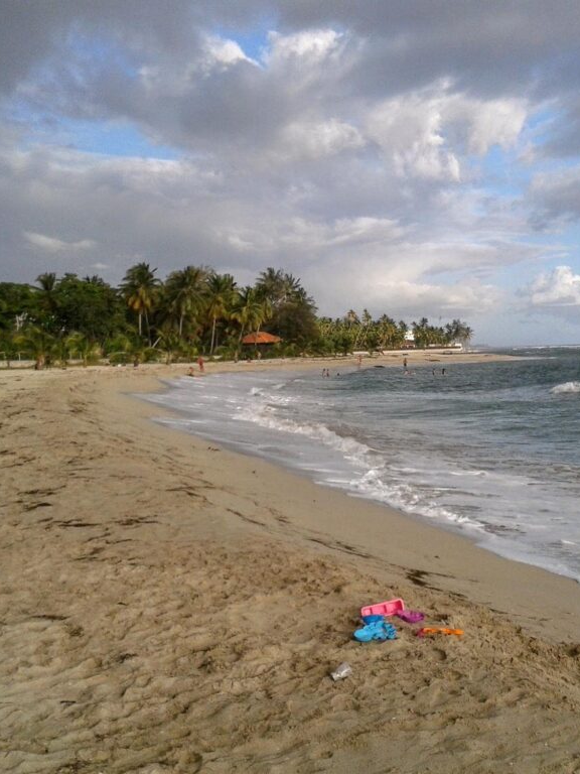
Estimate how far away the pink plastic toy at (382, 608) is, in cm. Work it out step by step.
Edges: (360, 615), (404, 603)
Actual span: about 31.4 cm
Apparent span = sqrt((404 - 360)^2 + (615 - 603)^2) = 46 px
Focal length: about 620 px
Depth = focal length * actual span / apparent span = 620 * 31.4 / 46 = 423.2 cm
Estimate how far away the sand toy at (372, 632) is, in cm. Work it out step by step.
Edges: (353, 636), (395, 628)
Actual span: about 27.0 cm
Apparent span = sqrt((395 - 353)^2 + (636 - 628)^2) = 43 px
Depth = focal length * actual span / apparent span = 620 * 27.0 / 43 = 389.3 cm
